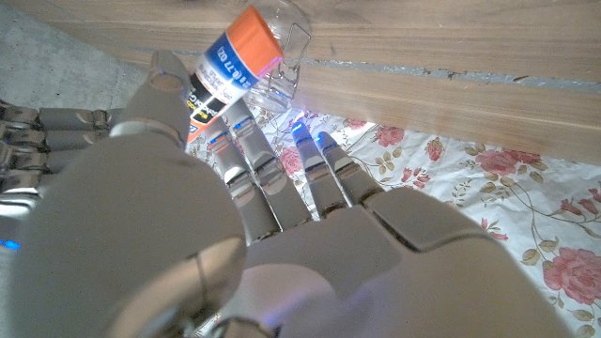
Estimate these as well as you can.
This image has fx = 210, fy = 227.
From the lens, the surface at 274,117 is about 0.640 metres away.
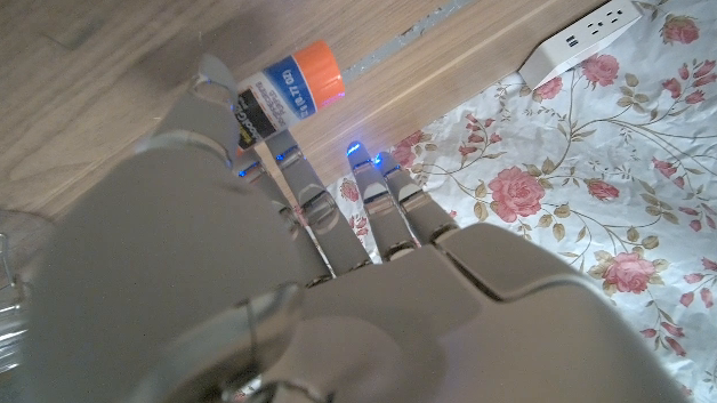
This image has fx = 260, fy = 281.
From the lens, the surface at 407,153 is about 0.476 metres away.
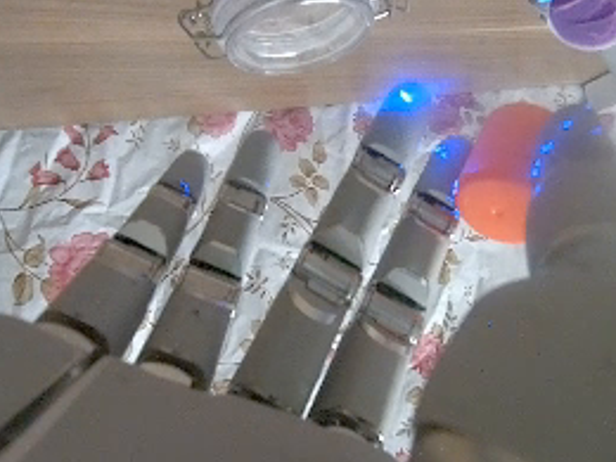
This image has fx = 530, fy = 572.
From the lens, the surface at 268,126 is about 0.610 metres away.
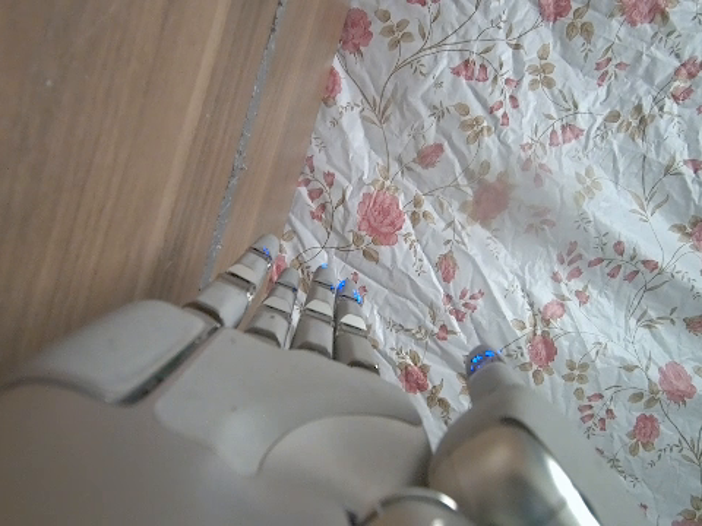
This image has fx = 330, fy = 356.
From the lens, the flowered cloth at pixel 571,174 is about 0.523 metres away.
